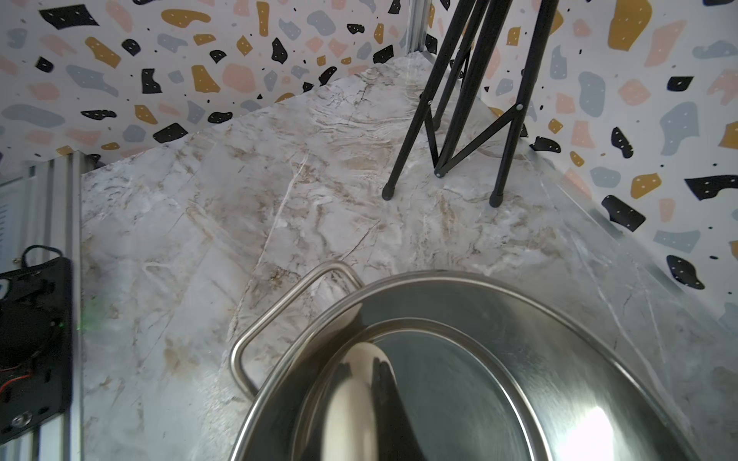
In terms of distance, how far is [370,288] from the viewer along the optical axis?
183 millimetres

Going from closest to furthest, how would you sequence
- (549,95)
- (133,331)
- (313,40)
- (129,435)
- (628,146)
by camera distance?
(129,435) < (133,331) < (628,146) < (549,95) < (313,40)

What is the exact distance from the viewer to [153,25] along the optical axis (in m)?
0.400

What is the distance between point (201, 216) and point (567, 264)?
54.5 centimetres

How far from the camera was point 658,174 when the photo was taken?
1.120ft

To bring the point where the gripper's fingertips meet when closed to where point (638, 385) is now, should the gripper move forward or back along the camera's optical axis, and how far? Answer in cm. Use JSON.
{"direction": "forward", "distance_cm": 5.7}

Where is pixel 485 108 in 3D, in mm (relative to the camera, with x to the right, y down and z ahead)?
(249, -228, 525)

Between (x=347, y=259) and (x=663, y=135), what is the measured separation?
1.402 feet

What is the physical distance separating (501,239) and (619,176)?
0.194 metres

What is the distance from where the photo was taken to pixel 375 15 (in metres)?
0.546

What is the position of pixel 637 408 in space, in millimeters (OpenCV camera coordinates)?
(166, 102, 157)

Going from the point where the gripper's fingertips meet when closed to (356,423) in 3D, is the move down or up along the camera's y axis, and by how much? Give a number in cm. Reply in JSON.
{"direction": "down", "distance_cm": 3.3}

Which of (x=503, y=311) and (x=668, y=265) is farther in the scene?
(x=668, y=265)

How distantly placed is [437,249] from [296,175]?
0.254 meters

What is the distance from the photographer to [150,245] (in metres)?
0.384

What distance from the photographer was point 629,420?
164 millimetres

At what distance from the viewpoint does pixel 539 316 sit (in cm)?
18.1

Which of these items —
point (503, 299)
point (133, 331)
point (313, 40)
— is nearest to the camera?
point (503, 299)

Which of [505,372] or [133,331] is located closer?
[505,372]

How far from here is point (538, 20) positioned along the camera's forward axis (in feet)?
0.745

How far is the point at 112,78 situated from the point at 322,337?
0.538 meters

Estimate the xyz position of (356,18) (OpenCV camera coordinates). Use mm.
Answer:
(-15, -404, 533)

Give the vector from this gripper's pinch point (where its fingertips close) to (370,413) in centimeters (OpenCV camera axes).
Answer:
(0.2, 2.0, 1.2)

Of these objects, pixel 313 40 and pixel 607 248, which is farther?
pixel 313 40

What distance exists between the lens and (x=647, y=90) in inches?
12.57

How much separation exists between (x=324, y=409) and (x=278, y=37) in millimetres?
576

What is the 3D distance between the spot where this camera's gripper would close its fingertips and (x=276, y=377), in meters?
0.090
